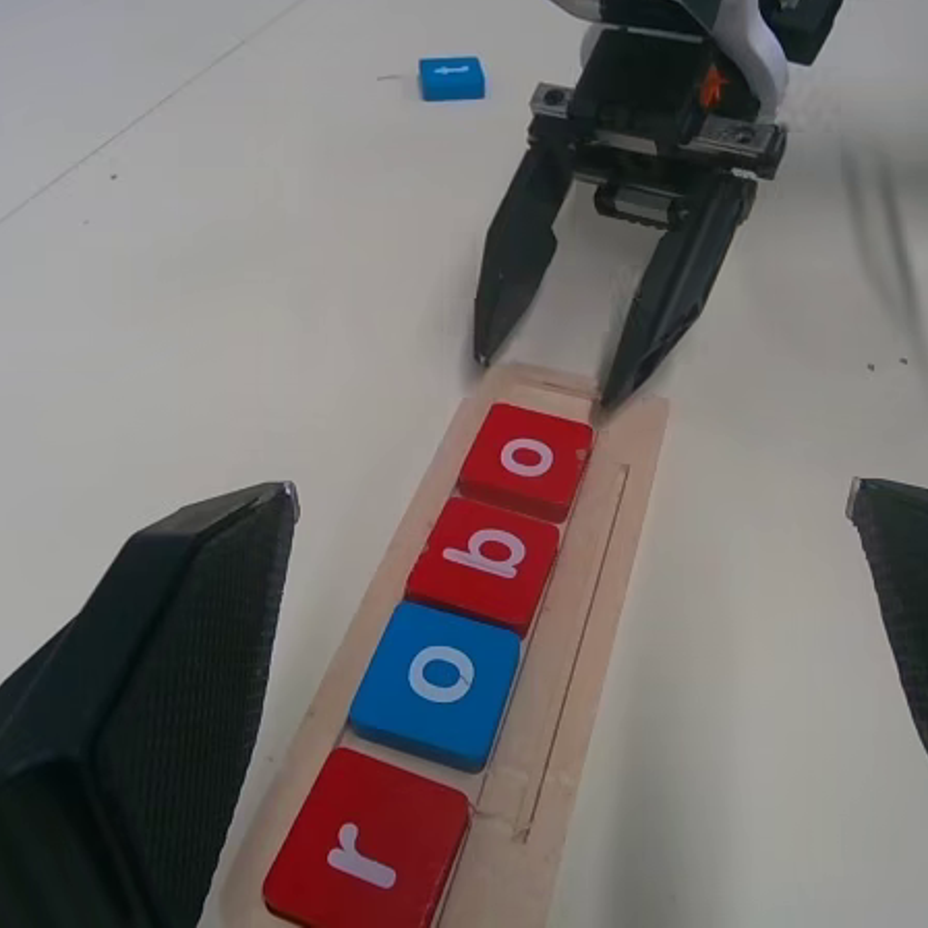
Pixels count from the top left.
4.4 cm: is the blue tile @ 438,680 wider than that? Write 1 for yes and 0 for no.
0

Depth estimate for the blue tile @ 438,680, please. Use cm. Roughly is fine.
18 cm

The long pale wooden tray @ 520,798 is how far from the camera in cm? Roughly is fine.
17 cm

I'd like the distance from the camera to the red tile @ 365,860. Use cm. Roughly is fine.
15 cm

